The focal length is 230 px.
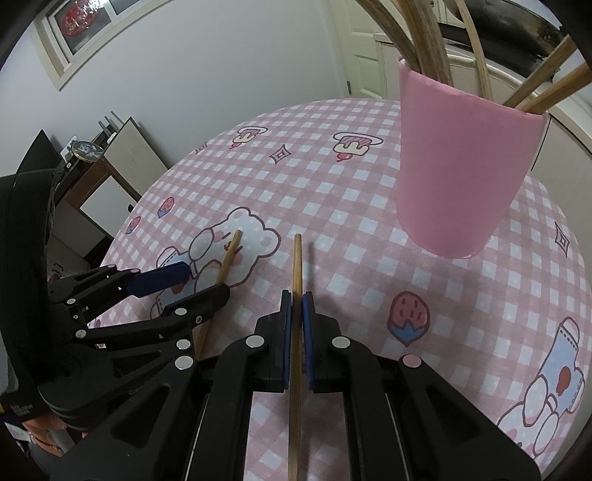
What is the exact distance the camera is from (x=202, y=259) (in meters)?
0.18

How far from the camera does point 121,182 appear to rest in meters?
0.73

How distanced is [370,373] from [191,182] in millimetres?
270

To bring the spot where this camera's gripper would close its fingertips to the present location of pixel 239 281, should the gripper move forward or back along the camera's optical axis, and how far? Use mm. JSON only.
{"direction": "forward", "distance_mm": 33}

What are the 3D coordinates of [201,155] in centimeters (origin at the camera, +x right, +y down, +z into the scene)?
(-13.0, -12.0, 28.8)

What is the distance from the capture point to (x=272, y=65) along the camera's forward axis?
1118mm

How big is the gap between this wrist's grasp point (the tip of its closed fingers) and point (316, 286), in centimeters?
2.0

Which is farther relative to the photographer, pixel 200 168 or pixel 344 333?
pixel 200 168

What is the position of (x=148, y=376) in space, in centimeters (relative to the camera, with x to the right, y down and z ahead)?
(-5.5, 5.1, 6.2)

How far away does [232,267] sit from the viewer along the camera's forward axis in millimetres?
170

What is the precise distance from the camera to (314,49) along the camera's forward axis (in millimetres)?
1094

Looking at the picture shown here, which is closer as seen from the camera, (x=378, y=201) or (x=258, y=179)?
(x=378, y=201)

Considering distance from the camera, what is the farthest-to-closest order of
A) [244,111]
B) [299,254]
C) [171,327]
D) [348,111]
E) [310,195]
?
[244,111] > [348,111] > [310,195] > [299,254] > [171,327]

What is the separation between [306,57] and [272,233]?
4.984 ft

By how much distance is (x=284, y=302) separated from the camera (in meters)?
0.11

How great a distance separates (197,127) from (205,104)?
6.44 inches

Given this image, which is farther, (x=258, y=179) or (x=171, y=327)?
(x=258, y=179)

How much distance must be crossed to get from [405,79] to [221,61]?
1.43m

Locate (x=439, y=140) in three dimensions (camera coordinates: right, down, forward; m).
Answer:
(0.059, -0.041, 0.074)

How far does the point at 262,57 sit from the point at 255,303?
58.28 inches

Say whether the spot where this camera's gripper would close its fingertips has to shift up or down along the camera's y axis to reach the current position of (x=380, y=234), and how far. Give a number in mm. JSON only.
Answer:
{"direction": "up", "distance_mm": 41}

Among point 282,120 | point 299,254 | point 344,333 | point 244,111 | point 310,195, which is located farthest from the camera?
point 244,111

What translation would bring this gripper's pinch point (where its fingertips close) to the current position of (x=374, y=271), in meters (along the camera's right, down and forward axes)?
(0.049, -0.017, 0.009)

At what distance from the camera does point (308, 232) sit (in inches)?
6.60

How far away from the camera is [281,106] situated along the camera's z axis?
4.484 ft

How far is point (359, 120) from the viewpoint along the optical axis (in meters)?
0.23

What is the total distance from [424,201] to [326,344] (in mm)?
89
